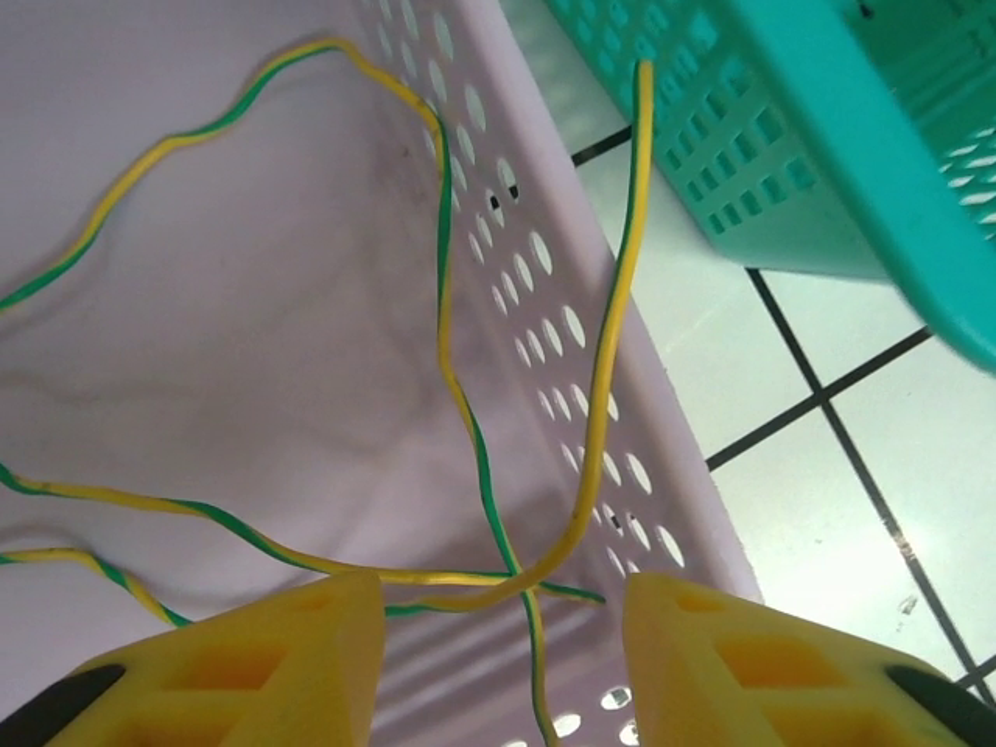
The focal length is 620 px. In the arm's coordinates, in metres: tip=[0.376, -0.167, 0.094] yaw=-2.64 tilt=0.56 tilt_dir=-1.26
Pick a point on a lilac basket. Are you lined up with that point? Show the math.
Lilac basket: at (235, 280)
Where the gripper would land: (466, 523)
Offset right in the image: about -0.065 m
Offset up in the image: about 0.068 m
Image right, in the arm's axes = (cos(yaw), sin(yaw)) = (cos(-2.64), sin(-2.64)) = (-0.877, -0.481)
Image up, in the arm's axes = (-sin(yaw), cos(yaw)) = (0.481, -0.877)
Move = offset right * image right + offset up * image up = -0.065 * (-0.877, -0.481) + 0.068 * (0.481, -0.877) = (0.090, -0.028) m
New position = tip + move = (0.376, -0.167) + (0.090, -0.028) = (0.466, -0.195) m
Length of the move = sqrt(0.090^2 + (-0.028)^2) = 0.094 m
Lined up (within 0.02 m)? 0.094 >= 0.02, so no
